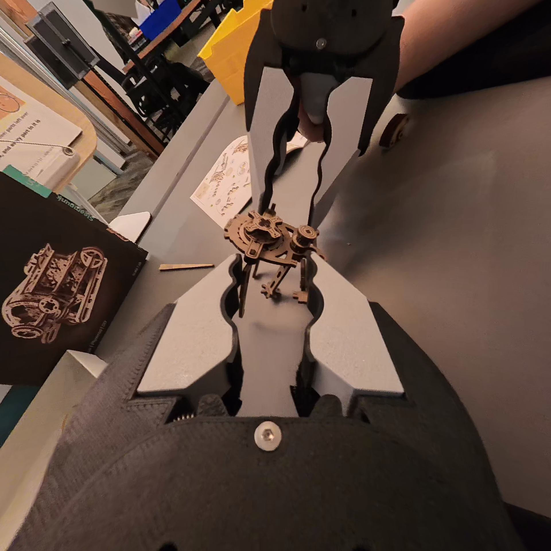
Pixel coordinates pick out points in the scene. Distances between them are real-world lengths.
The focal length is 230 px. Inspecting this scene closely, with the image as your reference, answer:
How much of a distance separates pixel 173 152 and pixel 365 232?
54.5cm

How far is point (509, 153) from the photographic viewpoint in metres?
0.173

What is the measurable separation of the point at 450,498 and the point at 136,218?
53.6 cm

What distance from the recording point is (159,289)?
30.5 centimetres

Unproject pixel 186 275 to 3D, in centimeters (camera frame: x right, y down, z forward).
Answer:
(-11.3, 0.0, 29.2)

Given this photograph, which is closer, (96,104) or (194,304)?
(194,304)

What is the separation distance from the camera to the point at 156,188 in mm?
491

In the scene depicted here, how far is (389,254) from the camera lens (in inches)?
7.08

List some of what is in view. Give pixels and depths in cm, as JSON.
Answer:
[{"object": "brown wooden gear assembly", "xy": [268, 238], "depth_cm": 15.1}, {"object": "instruction sheet", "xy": [223, 184], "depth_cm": 34.7}, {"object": "grey table", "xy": [432, 268], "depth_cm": 16.1}, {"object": "wooden stick", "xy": [186, 266], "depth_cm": 29.4}, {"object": "black kit box", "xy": [59, 283], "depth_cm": 27.0}, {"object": "wooden wheel", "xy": [393, 134], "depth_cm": 22.0}]

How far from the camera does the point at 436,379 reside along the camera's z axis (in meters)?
0.065

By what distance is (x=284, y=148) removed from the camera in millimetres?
200

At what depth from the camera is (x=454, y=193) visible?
17.9 cm

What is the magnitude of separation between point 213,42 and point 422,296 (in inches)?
24.02

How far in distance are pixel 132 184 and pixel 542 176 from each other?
3.744 metres

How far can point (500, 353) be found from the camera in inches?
4.88

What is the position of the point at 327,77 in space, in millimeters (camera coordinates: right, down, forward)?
(37, -143, 166)

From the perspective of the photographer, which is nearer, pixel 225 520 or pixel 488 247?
pixel 225 520

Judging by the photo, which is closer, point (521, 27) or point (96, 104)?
point (521, 27)
